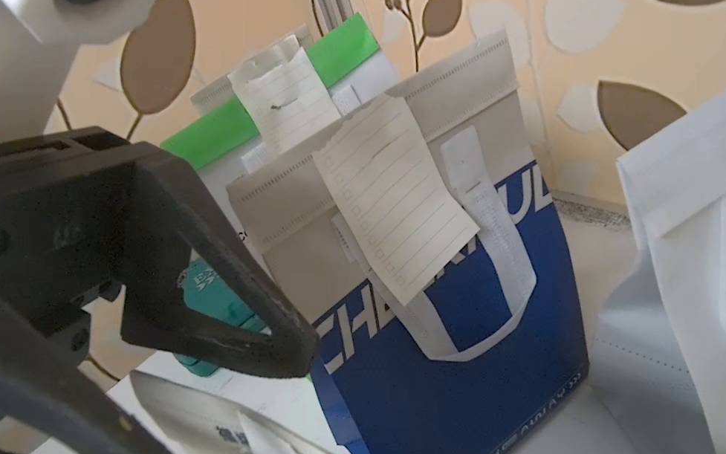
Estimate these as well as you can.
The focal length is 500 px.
Taking depth into account, point <426, 134> and point <487, 385> are 16.6 cm apart.
Measured from the camera, point <186, 87> is 67.3 cm away.
Of point <678, 125> and point <487, 385>, the camera is closer to point <678, 125>.
The 3D distance between point <186, 87> and point <345, 99> comes to 33.2 cm.
From where the picture was taken, point <261, 102> is about 41.0 cm away.
As the crow flies, point <678, 125> to point <368, 387> is 20.0 cm.
The z-distance from the camera to point <426, 134> is 30.6 cm.
